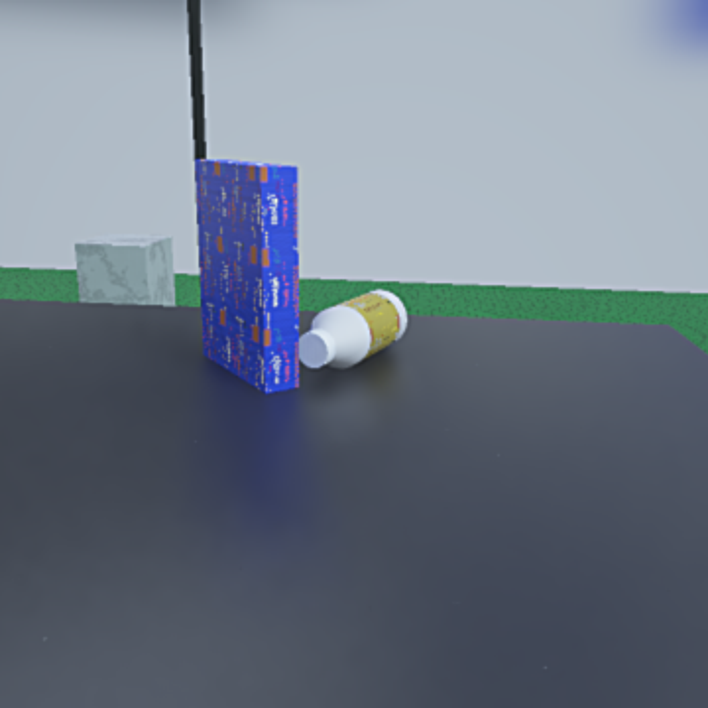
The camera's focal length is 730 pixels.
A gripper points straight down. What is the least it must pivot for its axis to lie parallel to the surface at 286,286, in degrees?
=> 0°
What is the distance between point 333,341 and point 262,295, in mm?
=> 79 millimeters
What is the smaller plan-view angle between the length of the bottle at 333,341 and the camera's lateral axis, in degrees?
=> 62°
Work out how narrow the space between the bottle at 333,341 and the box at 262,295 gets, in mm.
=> 10 millimeters
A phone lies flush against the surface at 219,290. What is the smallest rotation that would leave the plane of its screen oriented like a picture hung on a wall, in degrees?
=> 0°
